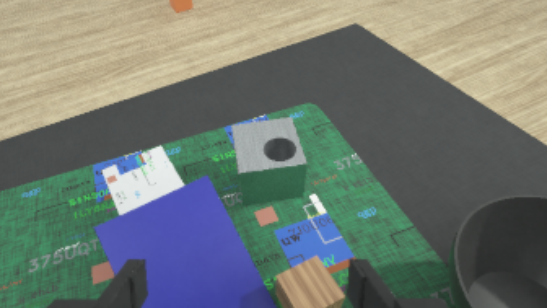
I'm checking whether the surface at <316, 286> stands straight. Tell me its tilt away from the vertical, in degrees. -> Approximately 90 deg.
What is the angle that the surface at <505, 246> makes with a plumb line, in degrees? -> Approximately 36 deg.
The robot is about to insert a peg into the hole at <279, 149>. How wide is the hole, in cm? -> Approximately 3.0 centimetres.
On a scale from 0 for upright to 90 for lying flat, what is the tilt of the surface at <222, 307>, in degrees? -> Approximately 63 deg.
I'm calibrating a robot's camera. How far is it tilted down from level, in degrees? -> Approximately 46 deg.
